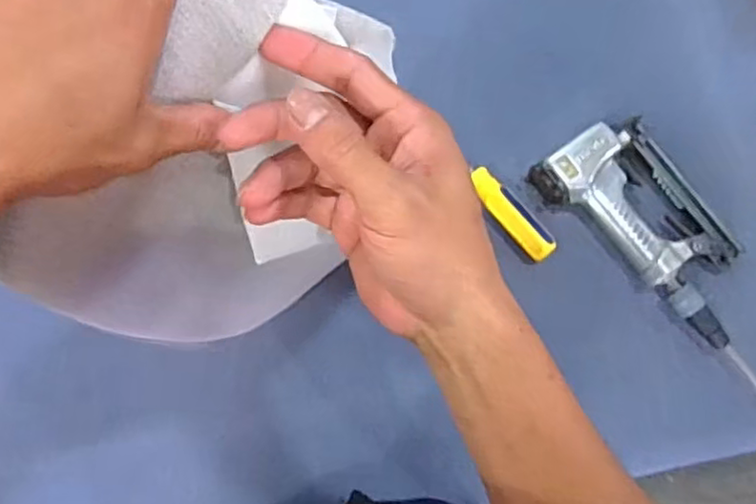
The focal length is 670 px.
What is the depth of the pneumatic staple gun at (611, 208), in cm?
69.2
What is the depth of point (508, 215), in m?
0.680
